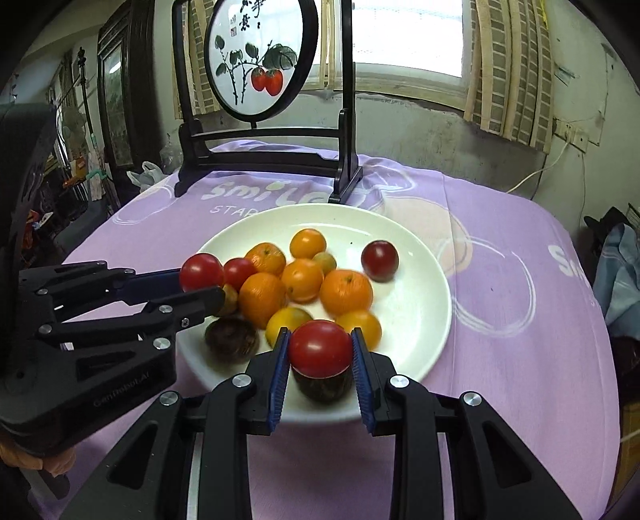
proximity winner the round painting vs the orange at (263, 293): the orange
the dark fruit at (379, 259) physical width: 37 mm
the dark fruit at (379, 259) z-depth: 231 mm
